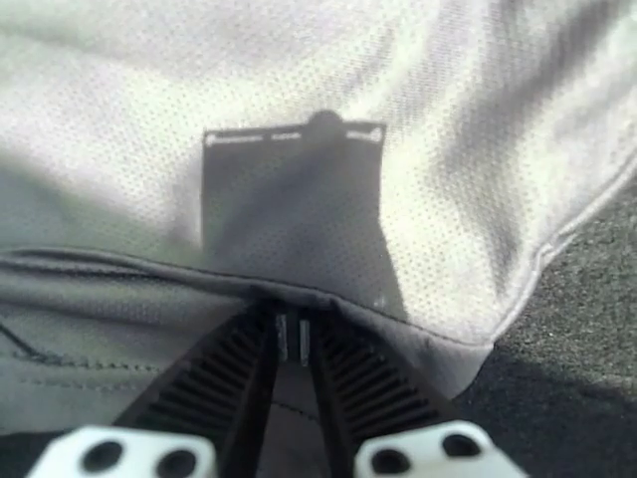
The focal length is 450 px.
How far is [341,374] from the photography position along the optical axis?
0.316 feet

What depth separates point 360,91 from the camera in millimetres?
103

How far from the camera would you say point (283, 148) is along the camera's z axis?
10.5 centimetres

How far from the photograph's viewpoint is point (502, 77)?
0.10m

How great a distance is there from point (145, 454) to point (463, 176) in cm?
8.5

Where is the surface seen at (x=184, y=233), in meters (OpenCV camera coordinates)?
(-0.036, -0.001, 0.111)

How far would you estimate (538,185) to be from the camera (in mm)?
104

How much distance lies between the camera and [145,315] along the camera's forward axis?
0.382ft

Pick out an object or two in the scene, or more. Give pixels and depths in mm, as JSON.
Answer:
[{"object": "shirt", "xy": [298, 91], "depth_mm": 102}]

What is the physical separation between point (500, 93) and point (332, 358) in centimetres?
7.0

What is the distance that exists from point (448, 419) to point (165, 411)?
53mm

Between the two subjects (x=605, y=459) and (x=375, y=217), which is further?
(x=605, y=459)

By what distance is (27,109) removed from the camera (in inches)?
4.00

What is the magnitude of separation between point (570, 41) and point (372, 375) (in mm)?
82

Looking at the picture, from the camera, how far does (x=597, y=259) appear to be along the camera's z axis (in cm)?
11.1

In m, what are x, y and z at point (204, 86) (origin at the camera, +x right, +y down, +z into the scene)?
(-0.028, -0.035, 0.102)
